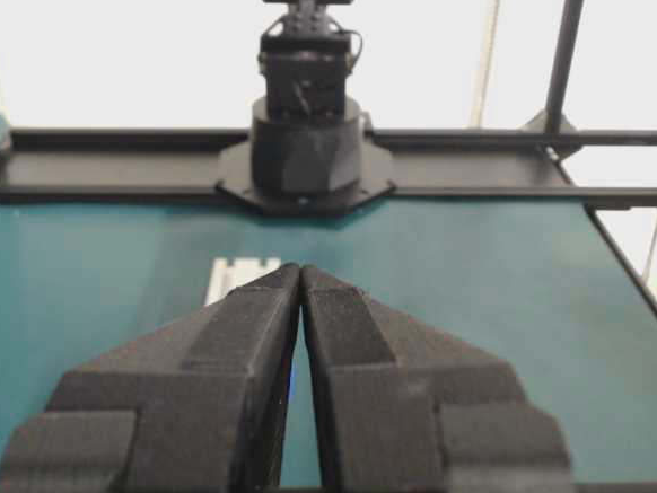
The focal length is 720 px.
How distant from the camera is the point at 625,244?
87.9 centimetres

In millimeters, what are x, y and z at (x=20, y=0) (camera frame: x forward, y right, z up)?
(1090, -471, 377)

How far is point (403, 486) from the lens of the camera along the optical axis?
76 millimetres

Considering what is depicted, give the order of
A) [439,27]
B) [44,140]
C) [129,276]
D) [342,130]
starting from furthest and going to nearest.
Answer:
[439,27], [44,140], [342,130], [129,276]

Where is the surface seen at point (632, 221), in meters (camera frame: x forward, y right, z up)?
(0.870, 0.368, 0.030)

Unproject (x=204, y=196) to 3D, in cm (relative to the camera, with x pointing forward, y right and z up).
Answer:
(85.4, -14.7, 5.9)

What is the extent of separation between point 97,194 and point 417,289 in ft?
1.333

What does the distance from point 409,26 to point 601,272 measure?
1.898 feet

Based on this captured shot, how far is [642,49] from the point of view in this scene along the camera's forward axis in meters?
1.192

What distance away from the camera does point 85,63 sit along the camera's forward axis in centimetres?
114.6

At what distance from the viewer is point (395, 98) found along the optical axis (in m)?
1.206

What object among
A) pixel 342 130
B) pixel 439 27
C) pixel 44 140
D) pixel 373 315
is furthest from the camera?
pixel 439 27

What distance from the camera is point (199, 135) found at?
99.4 cm

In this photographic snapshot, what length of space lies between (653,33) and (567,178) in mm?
436

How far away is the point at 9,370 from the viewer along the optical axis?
58.9cm

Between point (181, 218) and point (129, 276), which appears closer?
point (129, 276)

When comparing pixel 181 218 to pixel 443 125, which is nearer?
pixel 181 218

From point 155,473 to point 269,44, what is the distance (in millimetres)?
724

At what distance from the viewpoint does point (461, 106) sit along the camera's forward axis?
1222 millimetres

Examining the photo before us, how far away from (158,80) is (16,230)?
17.99 inches

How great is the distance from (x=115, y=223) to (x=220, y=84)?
0.443 metres

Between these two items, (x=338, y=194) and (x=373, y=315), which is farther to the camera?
(x=338, y=194)

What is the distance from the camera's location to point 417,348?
0.337 feet
